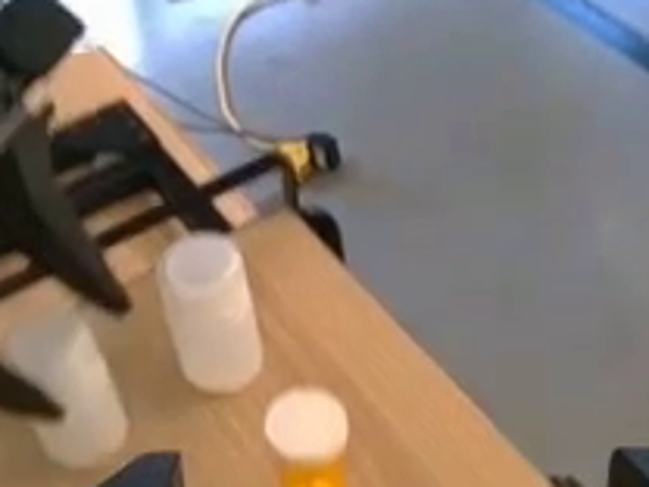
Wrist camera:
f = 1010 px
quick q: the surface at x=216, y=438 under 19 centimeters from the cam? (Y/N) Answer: N
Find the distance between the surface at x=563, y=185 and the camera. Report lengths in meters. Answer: ~1.928 meters
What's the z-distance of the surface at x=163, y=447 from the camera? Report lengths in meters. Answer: ~0.378 meters
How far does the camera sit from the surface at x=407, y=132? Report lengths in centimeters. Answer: ~206.1 centimeters
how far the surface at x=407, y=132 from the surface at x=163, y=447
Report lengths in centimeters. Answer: ~172.3 centimeters
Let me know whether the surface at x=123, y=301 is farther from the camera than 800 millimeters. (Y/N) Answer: N
